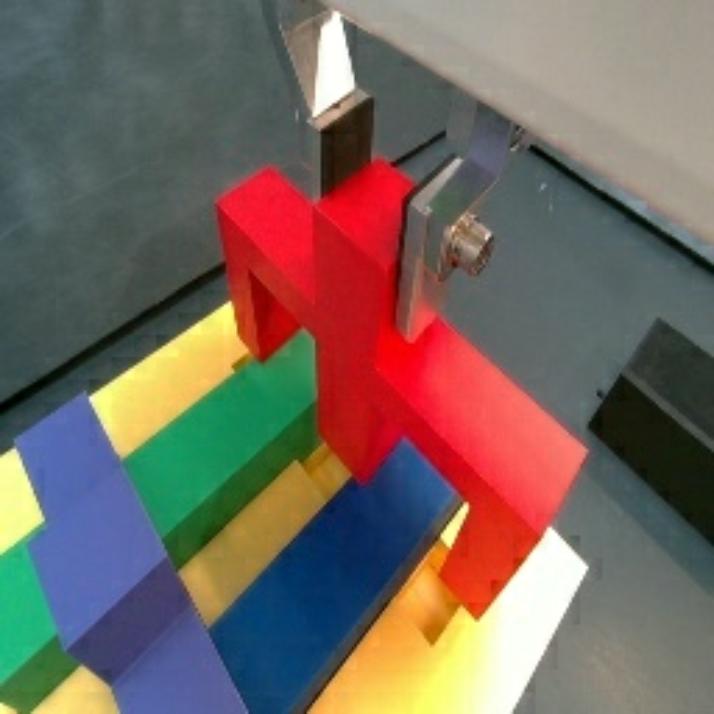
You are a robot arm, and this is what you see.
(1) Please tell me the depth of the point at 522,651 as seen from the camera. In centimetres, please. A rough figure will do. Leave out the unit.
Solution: 19
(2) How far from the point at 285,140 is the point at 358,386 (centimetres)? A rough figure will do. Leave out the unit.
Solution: 30
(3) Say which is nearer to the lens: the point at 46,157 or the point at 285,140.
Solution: point at 46,157
